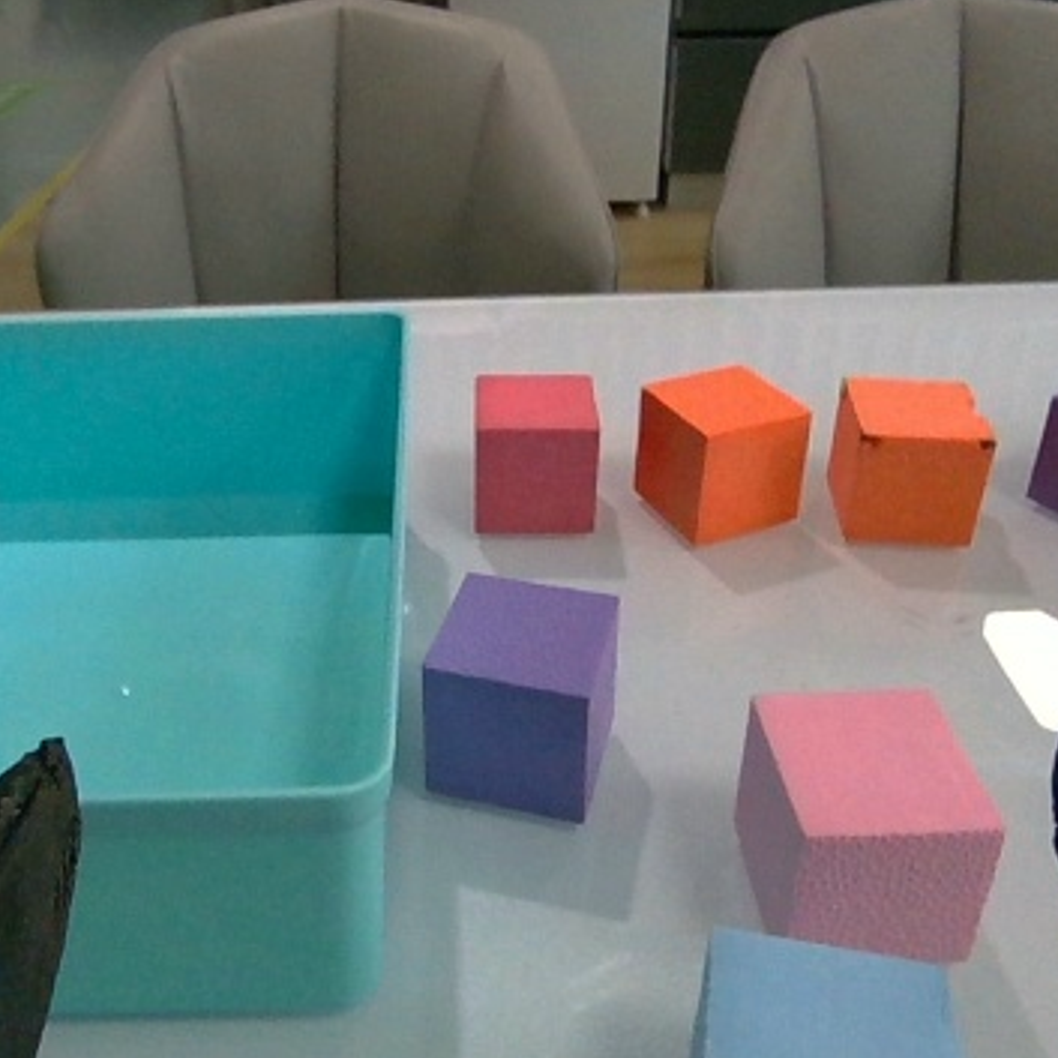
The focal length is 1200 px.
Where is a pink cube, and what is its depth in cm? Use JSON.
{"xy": [534, 460], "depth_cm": 56.3}
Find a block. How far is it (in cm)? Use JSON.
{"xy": [867, 828], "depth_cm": 33.6}
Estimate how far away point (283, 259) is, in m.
1.07
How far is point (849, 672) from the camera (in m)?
0.49
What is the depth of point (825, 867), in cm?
34.3
